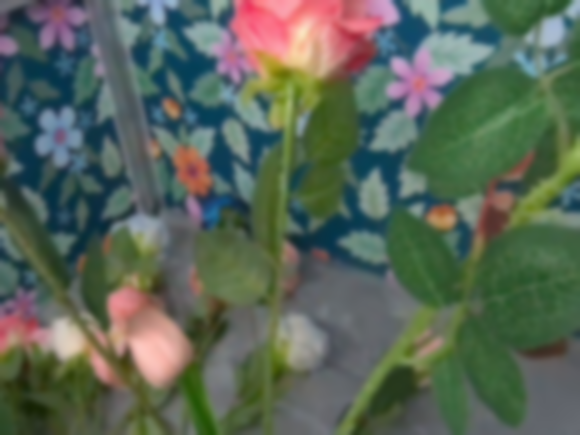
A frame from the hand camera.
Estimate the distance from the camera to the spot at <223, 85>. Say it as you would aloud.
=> eighty-two centimetres
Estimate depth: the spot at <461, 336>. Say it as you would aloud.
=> twenty-three centimetres
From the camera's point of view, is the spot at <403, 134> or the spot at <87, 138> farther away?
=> the spot at <87, 138>
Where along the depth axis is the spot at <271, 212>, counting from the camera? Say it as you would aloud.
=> thirty-one centimetres
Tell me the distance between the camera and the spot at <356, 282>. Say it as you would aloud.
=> eighty-one centimetres
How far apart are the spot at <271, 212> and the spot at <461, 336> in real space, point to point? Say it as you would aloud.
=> twelve centimetres
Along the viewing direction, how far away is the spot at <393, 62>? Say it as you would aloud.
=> sixty-seven centimetres
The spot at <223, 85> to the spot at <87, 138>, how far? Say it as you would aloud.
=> twenty-six centimetres
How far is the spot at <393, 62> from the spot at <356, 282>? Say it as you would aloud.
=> twenty-eight centimetres
